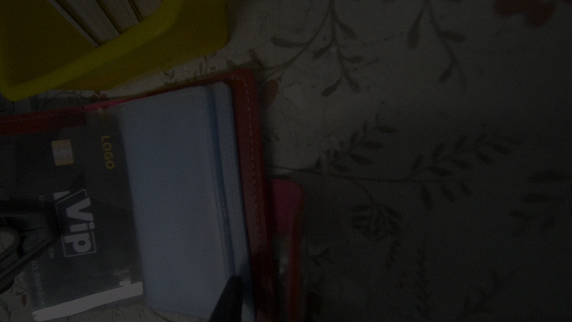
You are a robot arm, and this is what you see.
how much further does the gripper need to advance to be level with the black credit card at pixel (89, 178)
3.5 centimeters

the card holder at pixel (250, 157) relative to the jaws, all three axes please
Left 0.3 centimeters; up 4.9 centimeters; forward 1.7 centimeters

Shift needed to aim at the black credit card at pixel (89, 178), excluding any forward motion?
Left 8.3 centimeters; up 3.0 centimeters

